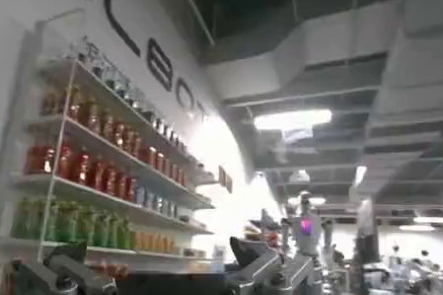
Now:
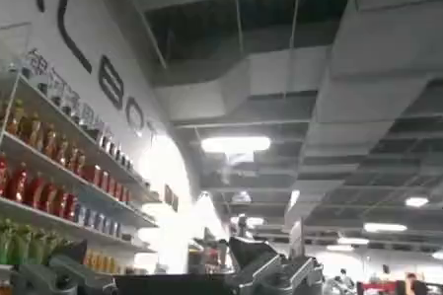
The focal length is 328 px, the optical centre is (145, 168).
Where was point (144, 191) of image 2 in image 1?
[198, 173]
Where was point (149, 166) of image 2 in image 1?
[202, 147]
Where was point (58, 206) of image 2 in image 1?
[119, 189]
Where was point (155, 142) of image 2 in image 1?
[206, 122]
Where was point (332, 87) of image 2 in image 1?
[407, 46]
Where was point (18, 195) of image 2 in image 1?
[82, 179]
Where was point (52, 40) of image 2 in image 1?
[101, 26]
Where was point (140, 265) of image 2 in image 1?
[198, 247]
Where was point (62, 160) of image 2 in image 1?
[119, 143]
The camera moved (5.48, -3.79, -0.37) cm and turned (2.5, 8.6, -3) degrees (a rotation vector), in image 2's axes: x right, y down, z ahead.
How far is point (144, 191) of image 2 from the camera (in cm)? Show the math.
Match in image 1: (198, 173)
Lens distortion: small
Corrected for the turn = (198, 173) rotated by (-2.5, -8.6, 3) degrees = (148, 189)
Disparity in x = 148 - 144 = 4 px, too small to triangulate
Estimated depth: about 367.3 cm
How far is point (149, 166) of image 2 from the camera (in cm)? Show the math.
Match in image 1: (202, 147)
Lens distortion: small
Corrected for the turn = (202, 147) rotated by (-2.5, -8.6, 3) degrees = (153, 163)
Disparity in x = 153 - 149 = 4 px, too small to triangulate
Estimated depth: about 472.6 cm
